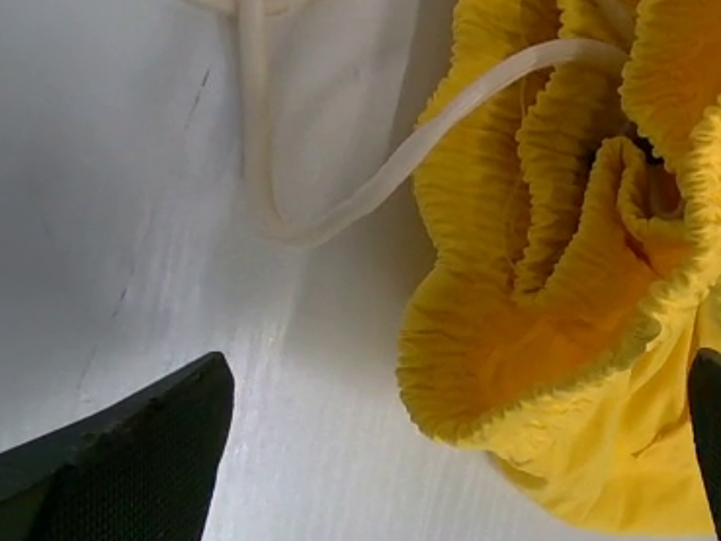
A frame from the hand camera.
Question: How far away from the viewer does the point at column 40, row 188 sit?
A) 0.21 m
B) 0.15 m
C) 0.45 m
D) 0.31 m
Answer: B) 0.15 m

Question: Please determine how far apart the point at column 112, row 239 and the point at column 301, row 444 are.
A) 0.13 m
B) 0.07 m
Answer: B) 0.07 m

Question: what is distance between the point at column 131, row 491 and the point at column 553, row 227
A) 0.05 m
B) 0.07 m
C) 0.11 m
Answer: C) 0.11 m

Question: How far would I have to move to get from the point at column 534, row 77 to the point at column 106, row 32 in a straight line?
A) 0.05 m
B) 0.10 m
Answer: B) 0.10 m

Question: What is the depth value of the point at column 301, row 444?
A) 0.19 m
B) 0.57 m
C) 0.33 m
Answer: A) 0.19 m

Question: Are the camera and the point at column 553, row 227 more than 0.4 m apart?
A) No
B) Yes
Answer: A) No

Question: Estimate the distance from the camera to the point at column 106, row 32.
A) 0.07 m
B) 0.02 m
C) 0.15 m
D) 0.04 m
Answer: C) 0.15 m

